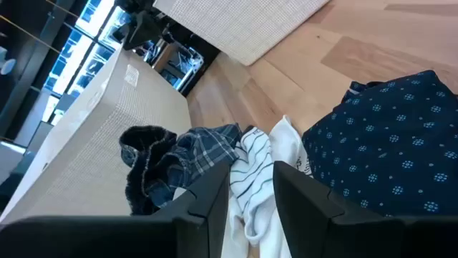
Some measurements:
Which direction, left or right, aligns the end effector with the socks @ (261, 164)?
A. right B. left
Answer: A
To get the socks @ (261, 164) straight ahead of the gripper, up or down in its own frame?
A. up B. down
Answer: B
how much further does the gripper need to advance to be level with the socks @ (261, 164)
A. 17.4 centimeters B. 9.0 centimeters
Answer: A
